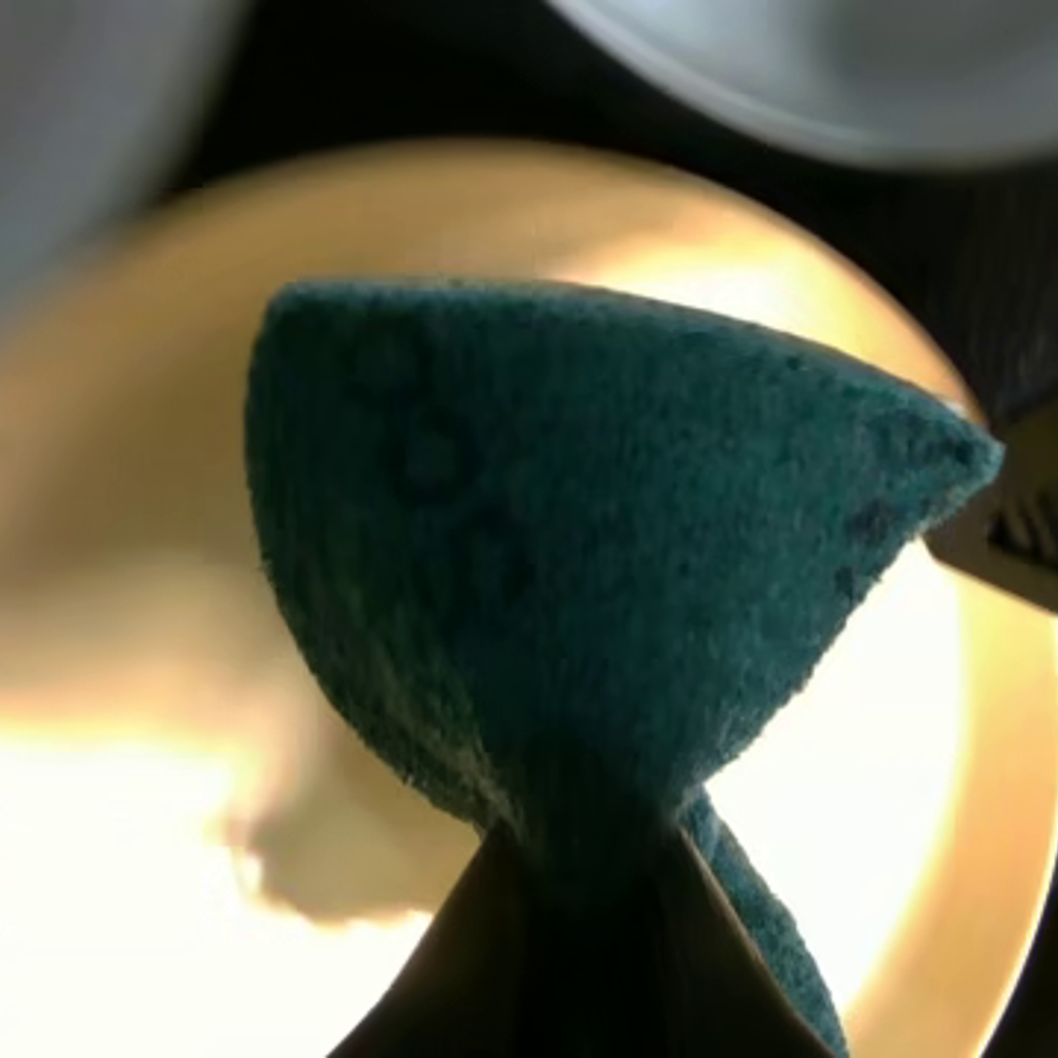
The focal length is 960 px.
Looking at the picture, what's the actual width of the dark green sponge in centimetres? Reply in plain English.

Best guess: 6.0cm.

